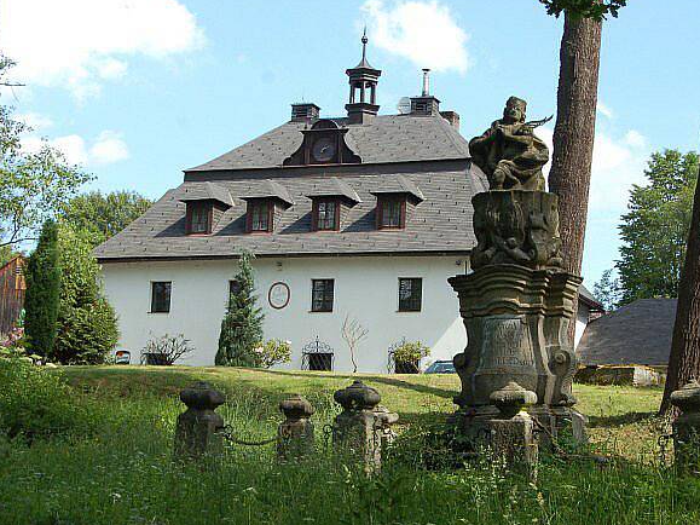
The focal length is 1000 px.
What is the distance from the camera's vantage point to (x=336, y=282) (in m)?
36.8

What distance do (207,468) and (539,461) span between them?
2.82 m

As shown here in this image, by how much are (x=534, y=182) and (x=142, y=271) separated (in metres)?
30.2

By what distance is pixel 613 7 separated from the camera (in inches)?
359

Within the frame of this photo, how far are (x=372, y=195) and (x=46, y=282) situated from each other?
1389 centimetres

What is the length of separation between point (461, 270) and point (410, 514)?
27946 mm

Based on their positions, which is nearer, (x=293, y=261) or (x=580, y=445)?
(x=580, y=445)

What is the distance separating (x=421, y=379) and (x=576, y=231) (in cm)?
674

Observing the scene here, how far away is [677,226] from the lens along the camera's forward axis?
2094 inches

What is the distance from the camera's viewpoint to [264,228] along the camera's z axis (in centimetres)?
3911

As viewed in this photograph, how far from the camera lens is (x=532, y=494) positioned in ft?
22.9

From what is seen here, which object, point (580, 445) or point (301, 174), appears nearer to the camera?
point (580, 445)

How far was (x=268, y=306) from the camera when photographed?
3761 cm

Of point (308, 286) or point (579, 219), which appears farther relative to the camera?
point (308, 286)

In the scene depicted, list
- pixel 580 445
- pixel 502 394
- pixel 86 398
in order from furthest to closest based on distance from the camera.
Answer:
pixel 86 398
pixel 580 445
pixel 502 394

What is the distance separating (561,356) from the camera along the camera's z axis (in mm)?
10510

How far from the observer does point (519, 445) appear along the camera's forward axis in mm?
7850

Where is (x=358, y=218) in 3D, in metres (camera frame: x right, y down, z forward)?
(0.32, -1.68, 38.05)

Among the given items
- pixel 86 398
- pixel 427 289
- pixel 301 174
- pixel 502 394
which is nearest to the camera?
pixel 502 394

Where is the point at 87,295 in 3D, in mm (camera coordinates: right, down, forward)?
(-8169, 1036, 31161)

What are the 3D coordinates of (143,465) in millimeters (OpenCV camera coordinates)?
(-1718, 1683, 8297)

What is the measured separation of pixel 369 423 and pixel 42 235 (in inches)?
902

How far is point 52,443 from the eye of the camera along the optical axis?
36.3 feet
